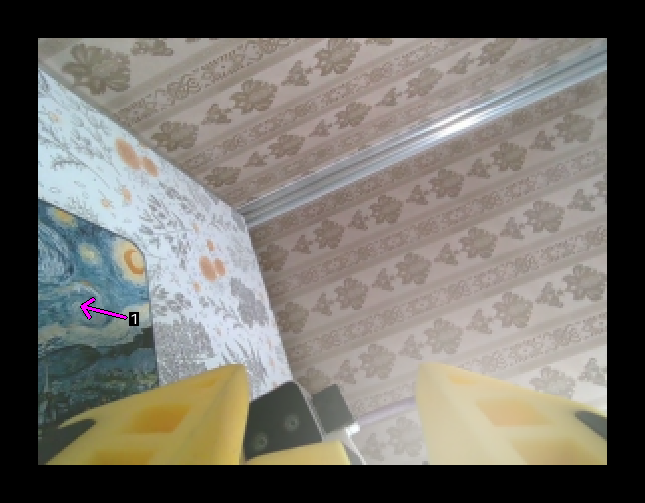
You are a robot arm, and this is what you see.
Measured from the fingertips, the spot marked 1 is 6.5 inches away.
